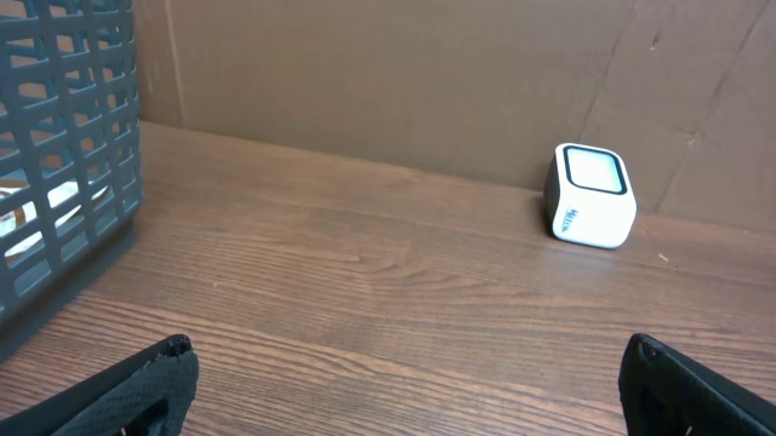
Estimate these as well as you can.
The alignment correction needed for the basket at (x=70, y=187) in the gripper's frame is 226mm to the left and 29mm down.
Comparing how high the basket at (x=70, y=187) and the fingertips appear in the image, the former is higher.
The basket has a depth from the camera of 276mm.
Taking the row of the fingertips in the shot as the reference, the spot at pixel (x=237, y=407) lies below it.
